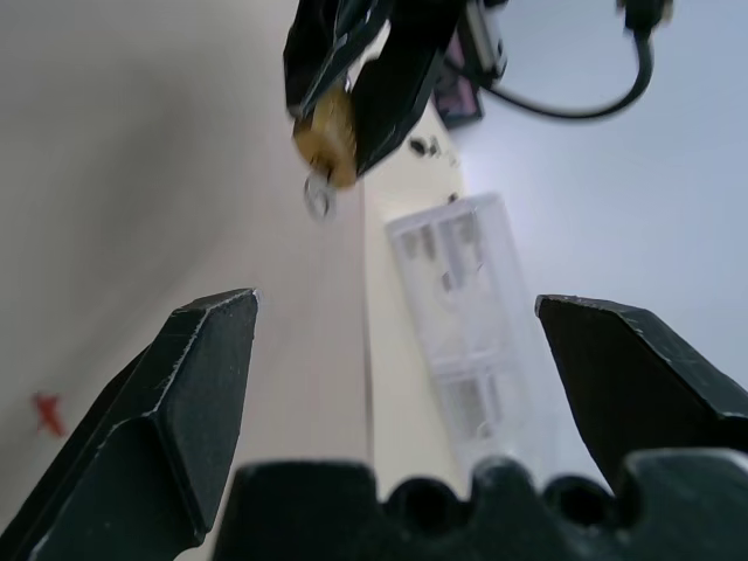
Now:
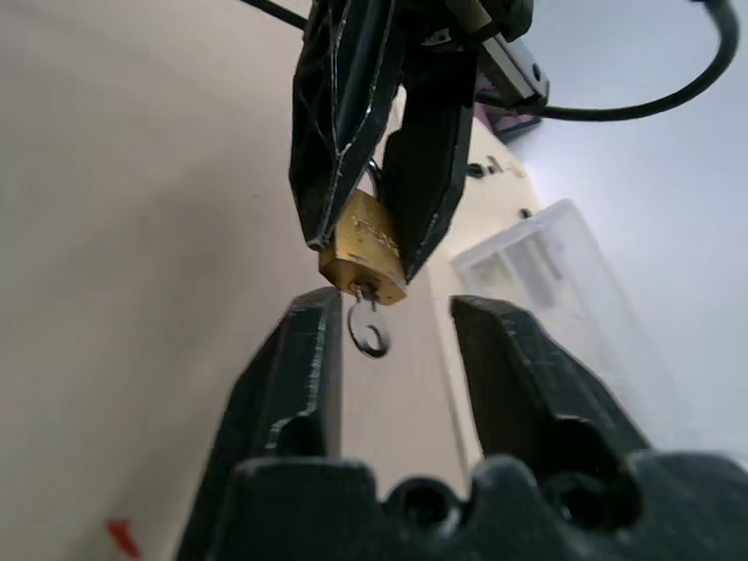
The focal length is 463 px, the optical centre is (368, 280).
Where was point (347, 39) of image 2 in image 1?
out of view
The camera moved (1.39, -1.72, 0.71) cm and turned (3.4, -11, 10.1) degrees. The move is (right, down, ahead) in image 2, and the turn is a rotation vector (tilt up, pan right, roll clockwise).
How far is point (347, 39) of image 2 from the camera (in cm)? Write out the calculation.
In image 1: out of view, so can't triangulate
Depth by eye ≈ 10.6 cm
